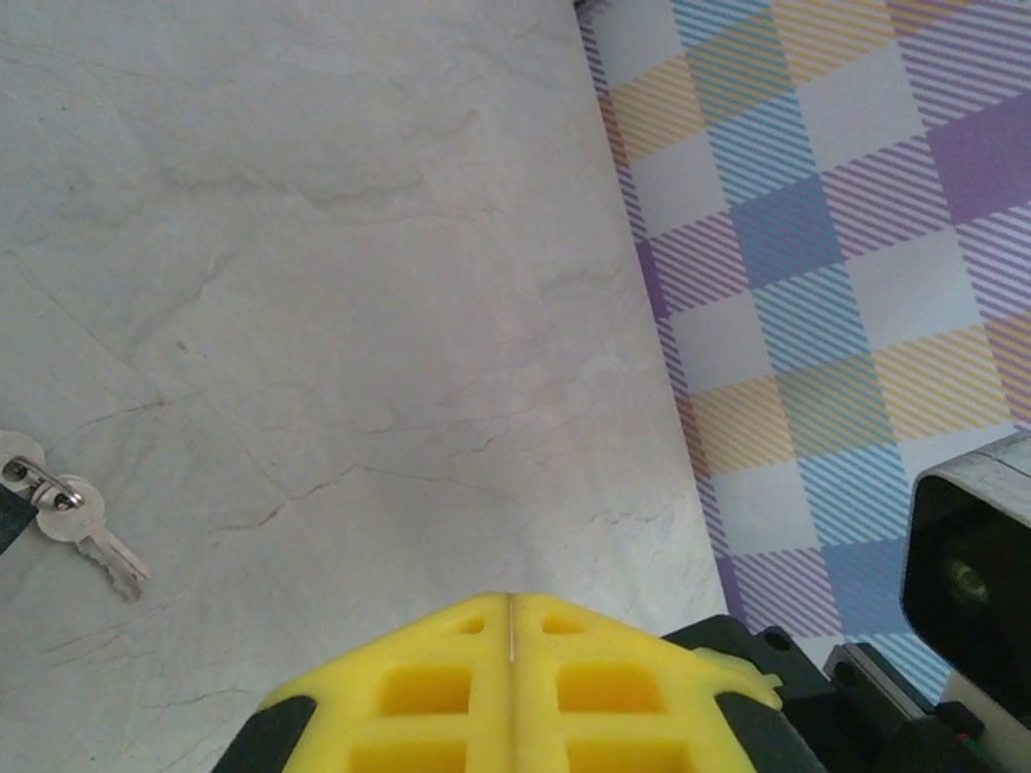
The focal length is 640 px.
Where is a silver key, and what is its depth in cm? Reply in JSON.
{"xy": [66, 524], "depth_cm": 17.0}
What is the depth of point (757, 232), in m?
0.635
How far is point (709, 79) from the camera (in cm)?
65.2
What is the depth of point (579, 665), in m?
0.070
